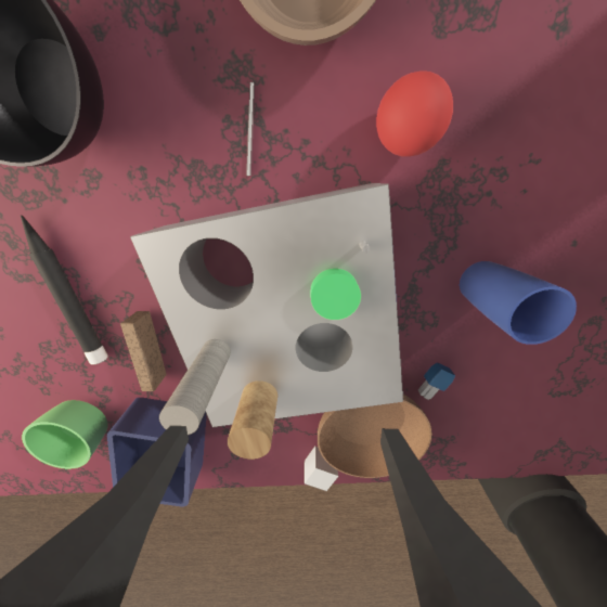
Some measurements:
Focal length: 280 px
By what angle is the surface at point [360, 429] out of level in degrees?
roughly 0 degrees

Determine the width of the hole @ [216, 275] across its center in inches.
roughly 1.9 inches

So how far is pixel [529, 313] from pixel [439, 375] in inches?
roughly 3.4 inches

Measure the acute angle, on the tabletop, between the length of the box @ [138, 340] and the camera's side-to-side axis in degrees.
roughly 89 degrees

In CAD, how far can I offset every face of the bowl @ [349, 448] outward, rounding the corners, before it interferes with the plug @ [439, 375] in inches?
roughly 0.4 inches

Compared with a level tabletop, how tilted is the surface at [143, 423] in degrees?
roughly 90 degrees

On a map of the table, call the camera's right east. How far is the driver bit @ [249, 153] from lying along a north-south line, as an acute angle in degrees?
roughly 5 degrees

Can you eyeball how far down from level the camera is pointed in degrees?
roughly 66 degrees

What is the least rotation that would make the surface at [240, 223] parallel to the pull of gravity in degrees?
roughly 90 degrees

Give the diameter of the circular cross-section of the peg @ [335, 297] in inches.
roughly 1.2 inches

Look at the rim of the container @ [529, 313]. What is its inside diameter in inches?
roughly 1.4 inches

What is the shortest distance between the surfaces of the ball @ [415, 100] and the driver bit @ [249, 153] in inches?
roughly 3.1 inches

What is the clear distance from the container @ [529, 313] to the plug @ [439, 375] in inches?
roughly 2.5 inches

